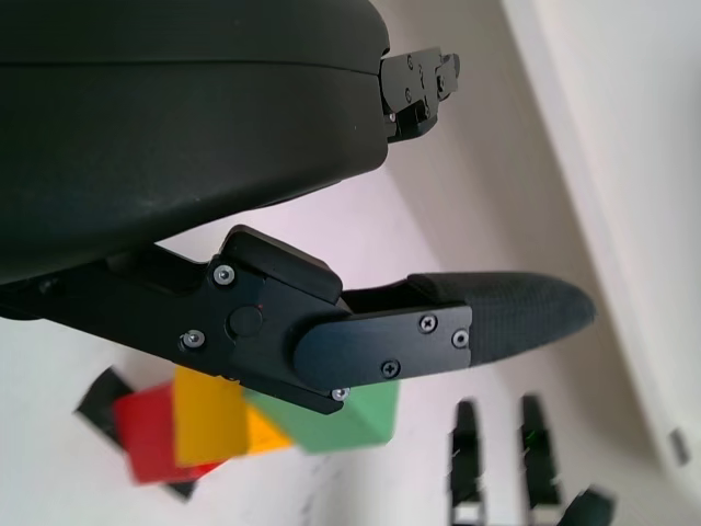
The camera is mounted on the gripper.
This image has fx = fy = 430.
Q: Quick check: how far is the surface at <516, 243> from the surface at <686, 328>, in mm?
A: about 296 millimetres
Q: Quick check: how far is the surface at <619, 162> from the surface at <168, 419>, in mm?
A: about 594 millimetres
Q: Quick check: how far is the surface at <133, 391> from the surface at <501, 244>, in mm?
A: about 557 millimetres
